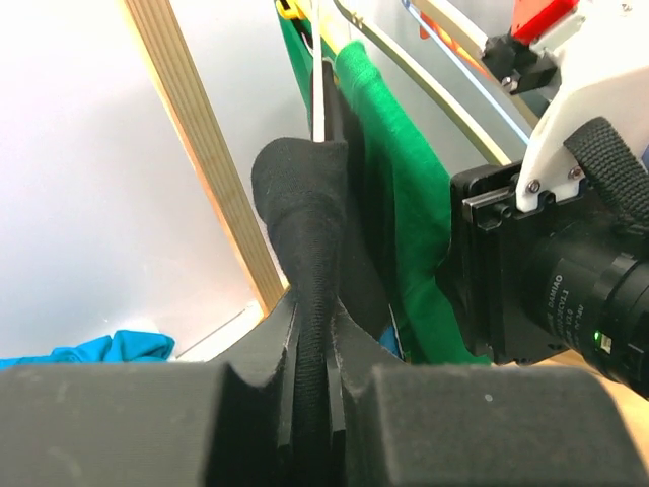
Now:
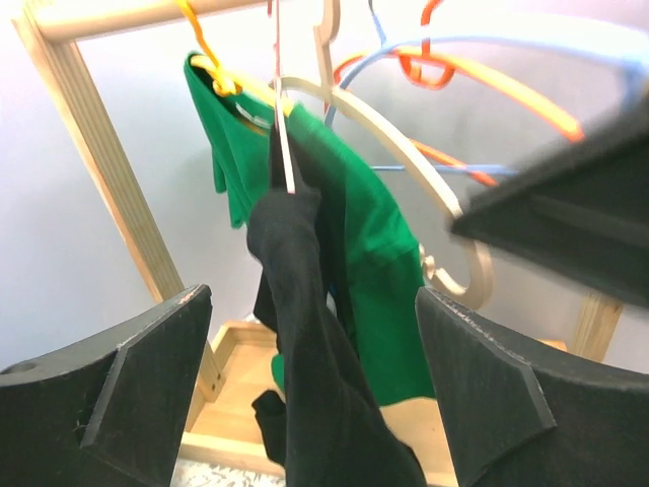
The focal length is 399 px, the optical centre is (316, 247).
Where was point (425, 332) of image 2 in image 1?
on the gripper
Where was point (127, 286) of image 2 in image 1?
[166, 240]
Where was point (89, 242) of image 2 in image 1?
[124, 194]
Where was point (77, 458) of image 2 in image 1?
on the gripper
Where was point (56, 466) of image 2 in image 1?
on the gripper
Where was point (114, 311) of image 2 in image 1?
[154, 265]
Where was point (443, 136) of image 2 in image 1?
hidden
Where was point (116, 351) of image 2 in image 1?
on the gripper
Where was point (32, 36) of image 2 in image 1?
out of view
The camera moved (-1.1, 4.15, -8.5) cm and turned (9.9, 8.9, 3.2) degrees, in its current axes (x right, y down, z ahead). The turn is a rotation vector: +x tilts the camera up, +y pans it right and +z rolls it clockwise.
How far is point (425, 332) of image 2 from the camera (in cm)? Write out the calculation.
In image 1: it moves with the camera, so can't triangulate
Depth: about 13.9 cm
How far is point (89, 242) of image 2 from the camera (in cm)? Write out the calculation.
In image 1: (124, 194)
Lens distortion: small
Without the rotation = (124, 194) rotated by (-9.9, -8.9, -3.2) degrees = (41, 275)
Shift in x = 41 - 89 = -48 px
Pixels from centre = 41 - 316 = -275 px
Depth = (focal length * move right - pixels from centre * move ahead) / shift = (399 * (-1.1) - (-275) * (-8.5)) / (-48) = (-438.9 - 2337.5) / (-48) = -2776.4 / (-48) = 57.8 cm
